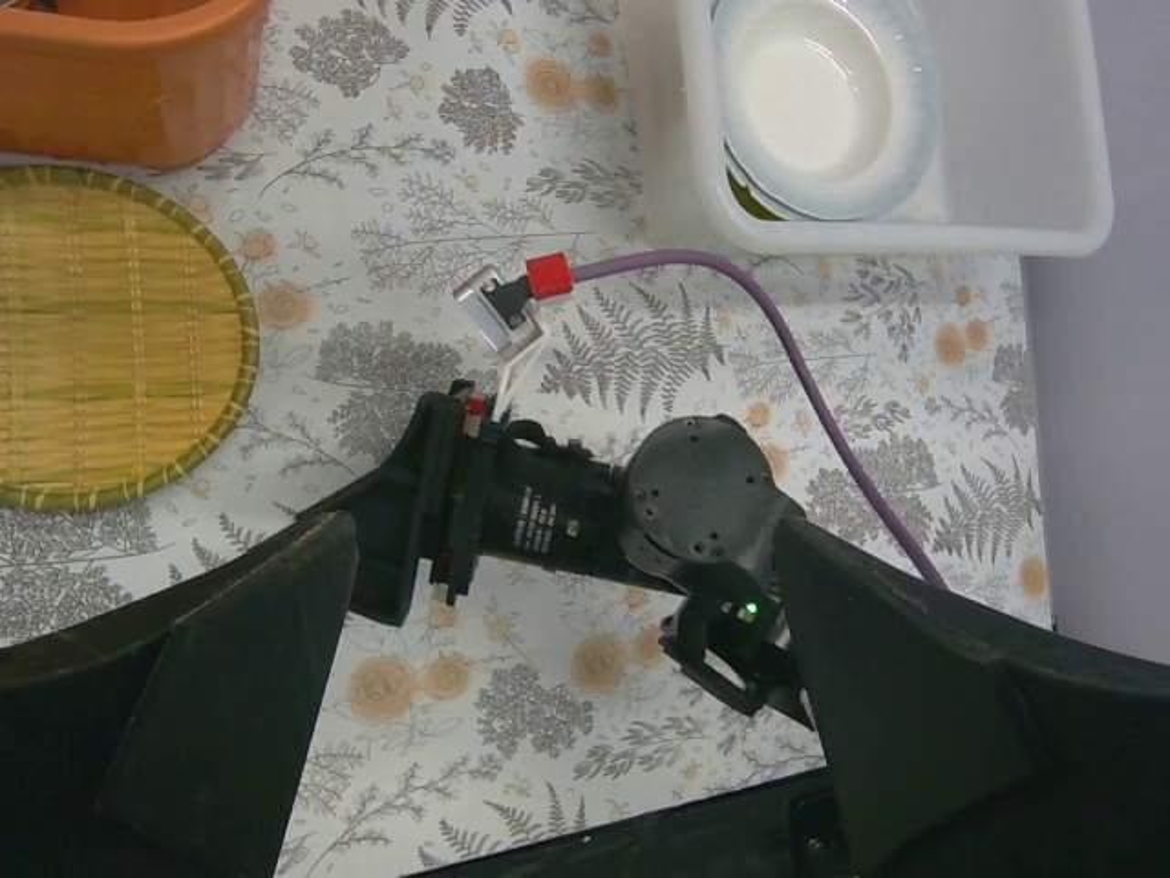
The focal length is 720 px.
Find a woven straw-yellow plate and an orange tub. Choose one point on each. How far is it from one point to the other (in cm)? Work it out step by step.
Woven straw-yellow plate: at (128, 315), depth ≈ 38.8 cm
Orange tub: at (136, 90), depth ≈ 30.4 cm
Difference across the image ≈ 9.8 cm
Depth difference = 38.8 - 30.4 = 8.4 cm
Straight-line distance = sqrt(difference across the image^2 + depth difference^2) = sqrt(9.8^2 + 8.4^2) = 12.9 cm
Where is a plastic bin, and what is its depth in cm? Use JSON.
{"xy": [1017, 182], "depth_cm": 60.8}
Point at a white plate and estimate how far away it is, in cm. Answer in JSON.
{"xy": [830, 92], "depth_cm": 51.8}
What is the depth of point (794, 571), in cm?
13.8
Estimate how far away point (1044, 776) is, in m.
0.07
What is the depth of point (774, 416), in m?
0.57
